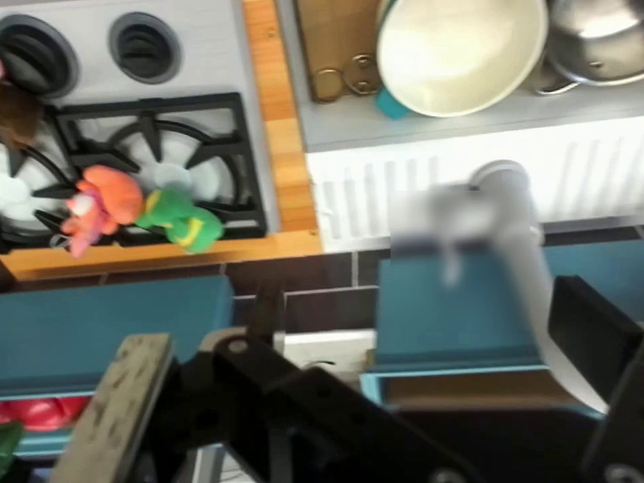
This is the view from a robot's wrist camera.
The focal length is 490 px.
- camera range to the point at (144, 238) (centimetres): 46.5
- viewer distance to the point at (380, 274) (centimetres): 41.3
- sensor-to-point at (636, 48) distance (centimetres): 38.7
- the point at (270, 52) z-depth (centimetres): 35.0
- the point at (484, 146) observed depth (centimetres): 39.5
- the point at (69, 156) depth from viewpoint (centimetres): 38.2
